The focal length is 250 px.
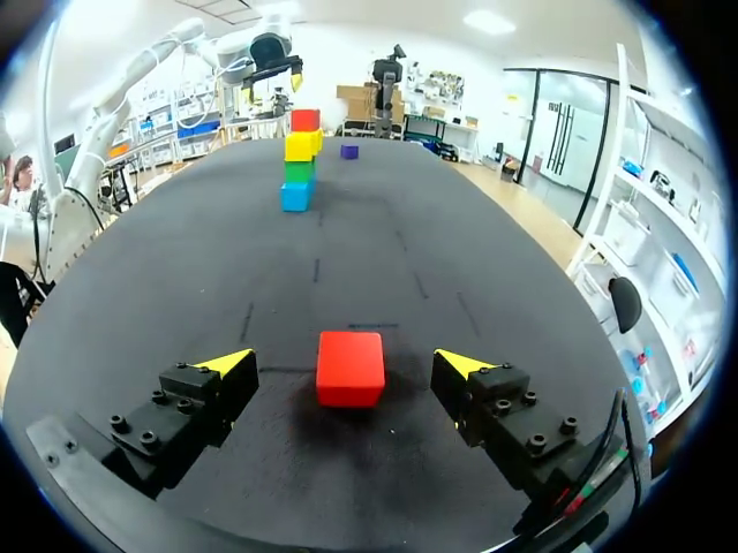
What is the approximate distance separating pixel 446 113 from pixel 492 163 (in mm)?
1337

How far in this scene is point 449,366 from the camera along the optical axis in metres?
0.086

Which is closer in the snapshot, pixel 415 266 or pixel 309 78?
pixel 415 266

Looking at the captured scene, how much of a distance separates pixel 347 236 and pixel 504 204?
3.055 metres

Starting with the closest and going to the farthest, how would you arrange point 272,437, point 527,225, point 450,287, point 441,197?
1. point 272,437
2. point 450,287
3. point 441,197
4. point 527,225

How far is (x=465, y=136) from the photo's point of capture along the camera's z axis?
390.5 centimetres

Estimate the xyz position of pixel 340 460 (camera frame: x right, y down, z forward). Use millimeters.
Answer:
(-6, 92, 90)

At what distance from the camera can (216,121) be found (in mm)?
3229

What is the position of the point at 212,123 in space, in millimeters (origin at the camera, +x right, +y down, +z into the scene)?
(-2498, -2573, 3236)

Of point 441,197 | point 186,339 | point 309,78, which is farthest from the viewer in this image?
point 309,78

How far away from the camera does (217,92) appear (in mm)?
2880

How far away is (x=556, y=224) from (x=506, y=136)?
7.915 feet

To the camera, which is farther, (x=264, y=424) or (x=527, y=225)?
(x=527, y=225)

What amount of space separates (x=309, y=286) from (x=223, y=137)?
4457 mm

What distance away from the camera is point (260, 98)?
5.718 feet

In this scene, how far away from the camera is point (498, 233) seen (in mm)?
281

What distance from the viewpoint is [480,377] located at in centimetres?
6.7

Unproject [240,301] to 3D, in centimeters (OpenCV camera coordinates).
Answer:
(-8.4, 2.4, 16.6)

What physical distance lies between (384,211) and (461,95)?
491.7 cm

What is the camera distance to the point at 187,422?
45 mm

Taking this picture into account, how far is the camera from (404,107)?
322.4cm

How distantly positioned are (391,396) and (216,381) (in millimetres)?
91

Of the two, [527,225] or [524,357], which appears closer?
[524,357]
